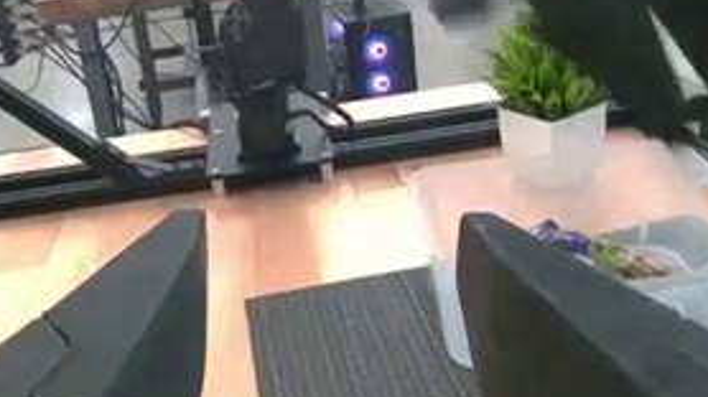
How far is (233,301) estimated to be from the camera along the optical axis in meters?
0.626

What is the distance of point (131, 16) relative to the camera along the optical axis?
1.988 metres

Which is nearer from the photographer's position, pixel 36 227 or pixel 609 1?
pixel 609 1

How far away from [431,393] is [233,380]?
0.127m

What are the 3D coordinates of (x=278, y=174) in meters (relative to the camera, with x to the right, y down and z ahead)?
(-0.075, -0.025, 0.804)

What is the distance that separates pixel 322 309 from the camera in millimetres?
608

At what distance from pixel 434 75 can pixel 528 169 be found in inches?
106.35

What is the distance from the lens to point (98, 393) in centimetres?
6.0

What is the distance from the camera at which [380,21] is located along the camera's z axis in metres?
2.843

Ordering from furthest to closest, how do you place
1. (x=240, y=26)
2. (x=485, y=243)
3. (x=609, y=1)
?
(x=240, y=26), (x=609, y=1), (x=485, y=243)

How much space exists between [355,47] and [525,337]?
2.833 metres

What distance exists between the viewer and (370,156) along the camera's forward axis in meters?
0.826

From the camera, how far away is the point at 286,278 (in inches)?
25.54

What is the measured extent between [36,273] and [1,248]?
7.8 centimetres

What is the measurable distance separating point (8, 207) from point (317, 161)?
12.30 inches

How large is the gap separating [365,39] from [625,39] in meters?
2.573

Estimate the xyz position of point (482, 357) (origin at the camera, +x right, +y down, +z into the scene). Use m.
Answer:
(0.015, 0.019, 0.103)

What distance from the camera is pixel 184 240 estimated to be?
0.299 ft

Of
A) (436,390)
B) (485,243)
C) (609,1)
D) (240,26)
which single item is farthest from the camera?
(240,26)

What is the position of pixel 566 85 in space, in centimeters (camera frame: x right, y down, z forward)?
(17.3, -9.5, 69.7)

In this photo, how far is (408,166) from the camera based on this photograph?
2.667ft

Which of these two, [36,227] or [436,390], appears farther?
[36,227]
